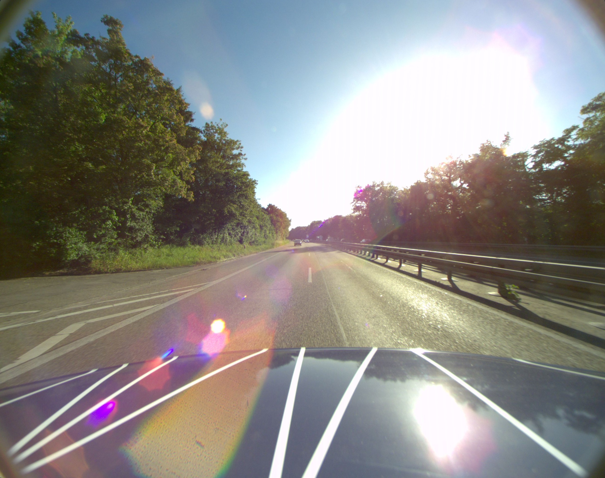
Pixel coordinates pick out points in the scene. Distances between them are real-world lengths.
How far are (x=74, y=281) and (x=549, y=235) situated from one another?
3481 cm

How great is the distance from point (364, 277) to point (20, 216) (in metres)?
13.7

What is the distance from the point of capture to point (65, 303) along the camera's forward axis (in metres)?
6.36

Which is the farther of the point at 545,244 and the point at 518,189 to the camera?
the point at 518,189

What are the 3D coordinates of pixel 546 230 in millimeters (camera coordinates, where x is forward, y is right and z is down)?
(22064, 25232, -1101)

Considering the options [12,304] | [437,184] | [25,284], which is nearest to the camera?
[12,304]

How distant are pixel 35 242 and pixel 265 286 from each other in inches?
372

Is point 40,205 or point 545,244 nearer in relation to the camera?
point 40,205

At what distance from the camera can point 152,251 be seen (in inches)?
568

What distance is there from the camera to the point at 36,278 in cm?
858

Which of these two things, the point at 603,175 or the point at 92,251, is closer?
the point at 92,251

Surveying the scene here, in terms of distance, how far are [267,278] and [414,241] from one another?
120ft

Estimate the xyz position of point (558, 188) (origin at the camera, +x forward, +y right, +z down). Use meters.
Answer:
(19.80, 23.73, -4.97)

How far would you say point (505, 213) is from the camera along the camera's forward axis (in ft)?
74.0

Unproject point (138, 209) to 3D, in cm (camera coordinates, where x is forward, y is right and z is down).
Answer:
(1335, -1041, -202)

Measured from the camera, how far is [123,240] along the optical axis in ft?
40.2

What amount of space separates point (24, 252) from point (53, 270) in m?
1.24

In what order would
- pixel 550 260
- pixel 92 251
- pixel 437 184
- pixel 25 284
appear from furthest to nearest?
pixel 437 184, pixel 550 260, pixel 92 251, pixel 25 284

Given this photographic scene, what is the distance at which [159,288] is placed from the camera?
27.4 ft

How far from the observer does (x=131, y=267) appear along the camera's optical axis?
1127 cm

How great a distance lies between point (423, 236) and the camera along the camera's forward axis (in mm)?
38831

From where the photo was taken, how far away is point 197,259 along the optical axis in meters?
14.9

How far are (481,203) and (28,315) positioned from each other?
39.7 metres
